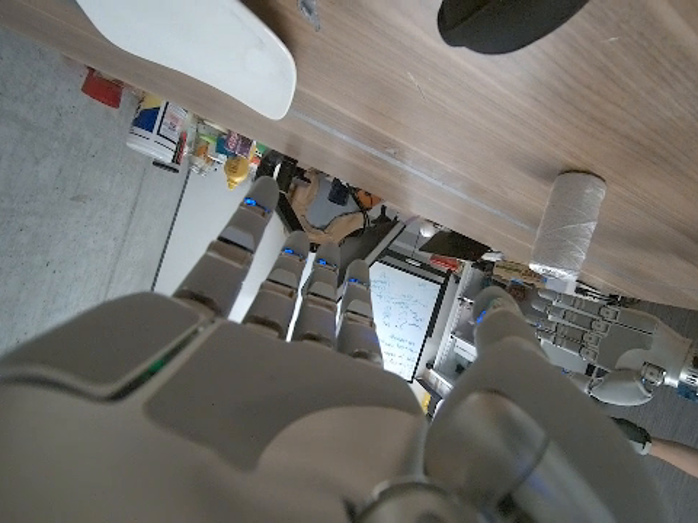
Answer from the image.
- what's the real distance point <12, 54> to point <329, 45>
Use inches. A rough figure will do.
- Approx. 30 in.
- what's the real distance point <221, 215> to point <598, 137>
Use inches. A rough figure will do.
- Approx. 96 in.
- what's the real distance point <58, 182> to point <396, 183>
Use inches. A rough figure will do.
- Approx. 37 in.
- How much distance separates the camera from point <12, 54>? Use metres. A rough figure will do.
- Approx. 0.69 m.
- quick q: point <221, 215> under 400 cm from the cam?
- Yes.
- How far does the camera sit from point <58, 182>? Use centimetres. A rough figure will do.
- Approx. 95 cm.
